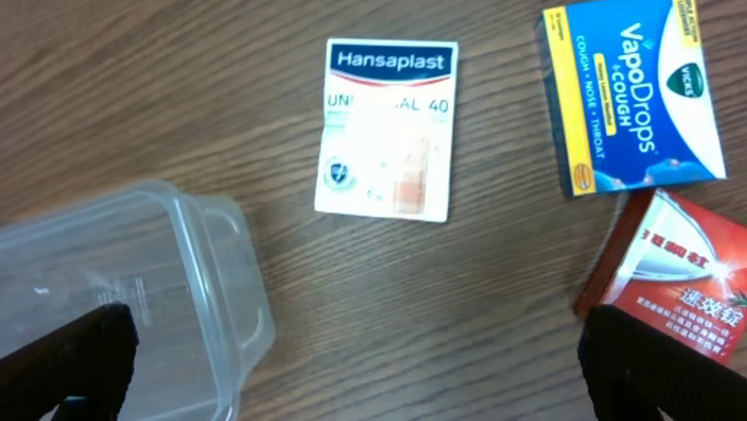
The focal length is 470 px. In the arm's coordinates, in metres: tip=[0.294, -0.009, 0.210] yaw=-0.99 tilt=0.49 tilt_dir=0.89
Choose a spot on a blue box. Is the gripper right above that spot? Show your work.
Blue box: at (626, 80)
Going straight down, the gripper lands at: (404, 223)
Offset right in the image ≈ 0.126 m
Offset up in the image ≈ 0.087 m
Image right, in the arm's axes = (cos(yaw), sin(yaw)) = (cos(-0.99), sin(-0.99)) = (0.549, -0.836)
Image up, in the arm's axes = (-sin(yaw), cos(yaw)) = (0.836, 0.549)
Move = offset right × image right + offset up × image up = 0.126 × (0.549, -0.836) + 0.087 × (0.836, 0.549) = (0.142, -0.058) m
New position = tip + move = (0.294, -0.009) + (0.142, -0.058) = (0.436, -0.067) m
Distance to move = √(0.142² + (-0.058)²) = 0.153 m
Lined up (within 0.02 m)? 0.153 ≥ 0.02, so no
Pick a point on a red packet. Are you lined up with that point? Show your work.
Red packet: at (688, 266)
Going straight down, the gripper lands at: (404, 223)
Offset right in the image ≈ 0.157 m
Offset up in the image ≈ -0.017 m
Image right, in the arm's axes = (cos(yaw), sin(yaw)) = (cos(-0.99), sin(-0.99)) = (0.549, -0.836)
Image up, in the arm's axes = (-sin(yaw), cos(yaw)) = (0.836, 0.549)
Move = offset right × image right + offset up × image up = 0.157 × (0.549, -0.836) + (-0.017) × (0.836, 0.549) = (0.072, -0.141) m
New position = tip + move = (0.294, -0.009) + (0.072, -0.141) = (0.366, -0.150) m
Distance to move = √(0.072² + (-0.141)²) = 0.158 m
Lined up (within 0.02 m)? 0.158 ≥ 0.02, so no
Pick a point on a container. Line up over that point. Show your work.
Container: at (148, 248)
Going straight down, the gripper lands at: (404, 223)
Offset right in the image ≈ -0.185 m
Offset up in the image ≈ -0.022 m
Image right, in the arm's axes = (cos(yaw), sin(yaw)) = (cos(-0.99), sin(-0.99)) = (0.549, -0.836)
Image up, in the arm's axes = (-sin(yaw), cos(yaw)) = (0.836, 0.549)
Move = offset right × image right + offset up × image up = -0.185 × (0.549, -0.836) + (-0.022) × (0.836, 0.549) = (-0.120, 0.143) m
New position = tip + move = (0.294, -0.009) + (-0.120, 0.143) = (0.174, 0.134) m
Distance to move = √((-0.120)² + 0.143²) = 0.187 m
Lined up to begin with (within 0.02 m)? 0.187 ≥ 0.02, so no
